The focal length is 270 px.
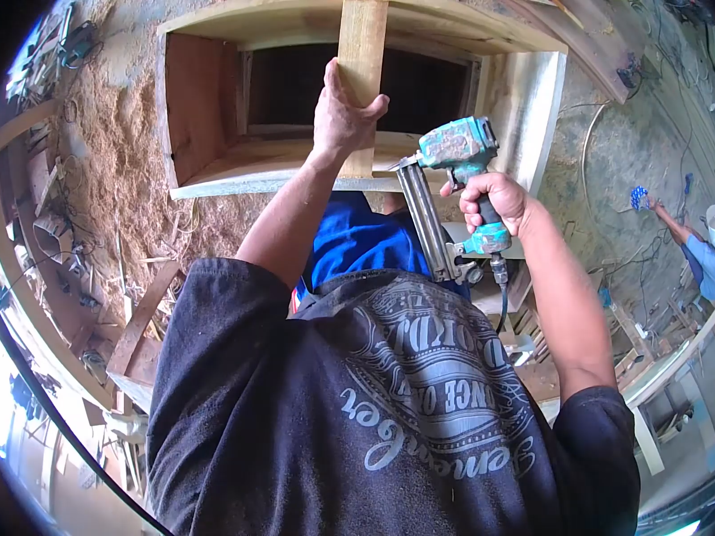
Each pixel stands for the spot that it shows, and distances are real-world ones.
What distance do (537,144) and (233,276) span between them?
0.530 meters

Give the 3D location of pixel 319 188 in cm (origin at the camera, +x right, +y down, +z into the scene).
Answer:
(-4.9, -10.0, 33.4)

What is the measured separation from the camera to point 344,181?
435 millimetres

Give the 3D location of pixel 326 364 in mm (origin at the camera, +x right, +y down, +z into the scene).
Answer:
(-27, 83, 225)

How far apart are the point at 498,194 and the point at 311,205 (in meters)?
0.239

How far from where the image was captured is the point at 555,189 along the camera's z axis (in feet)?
3.830

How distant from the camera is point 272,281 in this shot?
288 mm

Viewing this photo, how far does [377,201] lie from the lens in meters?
1.214

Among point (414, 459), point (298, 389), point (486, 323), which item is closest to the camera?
point (414, 459)

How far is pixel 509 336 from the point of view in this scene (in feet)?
3.764

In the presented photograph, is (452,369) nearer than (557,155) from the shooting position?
Yes

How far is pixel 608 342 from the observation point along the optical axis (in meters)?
0.219

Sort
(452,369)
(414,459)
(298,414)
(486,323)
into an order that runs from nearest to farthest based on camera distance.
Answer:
(414,459), (298,414), (452,369), (486,323)

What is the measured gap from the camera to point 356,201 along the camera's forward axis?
1.887 feet

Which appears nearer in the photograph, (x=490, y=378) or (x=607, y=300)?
(x=490, y=378)

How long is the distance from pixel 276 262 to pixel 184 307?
0.116 metres

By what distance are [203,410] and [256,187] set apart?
14.47 inches

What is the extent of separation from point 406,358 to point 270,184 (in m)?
0.346

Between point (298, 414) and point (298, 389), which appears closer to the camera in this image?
point (298, 414)

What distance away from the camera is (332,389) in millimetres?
205

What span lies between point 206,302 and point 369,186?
12.27 inches

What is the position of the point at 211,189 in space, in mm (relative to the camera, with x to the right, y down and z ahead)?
(-264, -139, 428)

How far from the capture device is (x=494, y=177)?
30.9 centimetres
